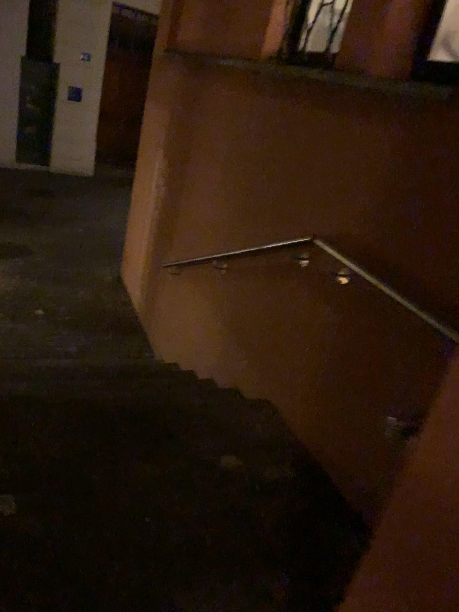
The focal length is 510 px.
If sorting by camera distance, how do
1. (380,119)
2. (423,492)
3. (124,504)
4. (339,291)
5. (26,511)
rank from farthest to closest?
(339,291) > (380,119) > (124,504) > (26,511) > (423,492)

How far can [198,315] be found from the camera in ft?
11.6

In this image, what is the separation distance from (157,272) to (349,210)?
2.59 metres

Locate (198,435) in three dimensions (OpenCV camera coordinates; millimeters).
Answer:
(-131, 589, 2209)

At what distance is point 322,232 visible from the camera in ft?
7.33

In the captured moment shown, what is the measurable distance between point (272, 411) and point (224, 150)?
67.7 inches

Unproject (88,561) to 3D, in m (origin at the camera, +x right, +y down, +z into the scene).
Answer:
(-0.41, 0.77, 1.50)

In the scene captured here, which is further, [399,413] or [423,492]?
[399,413]

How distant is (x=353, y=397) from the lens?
6.42 ft

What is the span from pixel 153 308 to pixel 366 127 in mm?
2885

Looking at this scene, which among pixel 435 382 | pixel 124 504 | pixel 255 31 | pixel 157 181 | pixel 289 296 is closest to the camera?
pixel 435 382

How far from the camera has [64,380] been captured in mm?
2971

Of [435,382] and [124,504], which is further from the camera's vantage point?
[124,504]

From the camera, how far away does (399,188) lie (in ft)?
5.90

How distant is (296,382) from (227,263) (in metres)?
1.04

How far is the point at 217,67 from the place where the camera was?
342cm

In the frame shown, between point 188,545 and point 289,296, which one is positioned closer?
point 188,545

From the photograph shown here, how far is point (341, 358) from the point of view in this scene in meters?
2.04

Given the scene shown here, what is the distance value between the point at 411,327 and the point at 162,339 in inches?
109

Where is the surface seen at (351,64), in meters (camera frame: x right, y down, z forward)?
(0.55, -1.06, 2.29)

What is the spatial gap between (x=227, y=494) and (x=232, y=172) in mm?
1983

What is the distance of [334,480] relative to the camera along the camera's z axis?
203 cm

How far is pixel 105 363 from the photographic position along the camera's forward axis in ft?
11.8
